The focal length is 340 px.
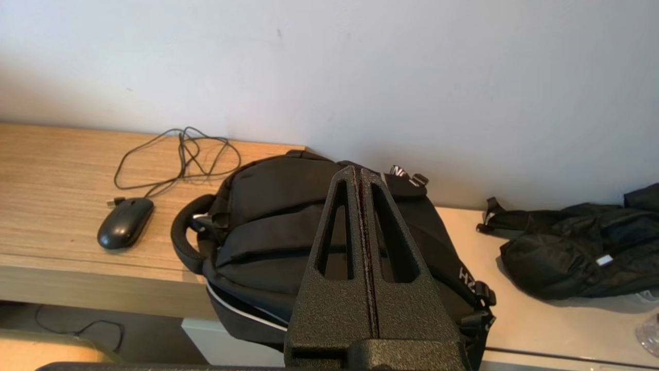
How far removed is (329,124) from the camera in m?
0.781

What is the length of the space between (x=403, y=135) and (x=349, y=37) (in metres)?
0.257

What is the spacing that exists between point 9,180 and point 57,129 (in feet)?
0.564

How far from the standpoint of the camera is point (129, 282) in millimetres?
626

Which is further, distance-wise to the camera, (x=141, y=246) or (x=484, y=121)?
(x=484, y=121)

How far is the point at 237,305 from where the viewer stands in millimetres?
454

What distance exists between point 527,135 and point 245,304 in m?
0.682

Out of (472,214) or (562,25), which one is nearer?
(562,25)

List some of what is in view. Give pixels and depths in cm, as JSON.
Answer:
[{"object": "black backpack", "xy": [288, 226], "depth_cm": 48.0}]

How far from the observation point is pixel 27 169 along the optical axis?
78.5 centimetres

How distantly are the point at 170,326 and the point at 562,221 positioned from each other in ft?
4.625

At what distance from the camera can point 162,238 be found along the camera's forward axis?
25.38 inches

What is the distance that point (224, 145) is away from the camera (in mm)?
827

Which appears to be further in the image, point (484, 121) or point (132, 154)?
point (132, 154)

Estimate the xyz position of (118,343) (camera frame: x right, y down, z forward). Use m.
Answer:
(-0.830, 0.600, 1.291)

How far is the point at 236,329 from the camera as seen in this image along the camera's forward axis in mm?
465

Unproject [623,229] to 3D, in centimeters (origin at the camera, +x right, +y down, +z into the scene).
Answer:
(65.6, 8.7, 73.9)

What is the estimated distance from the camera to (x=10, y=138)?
851 mm
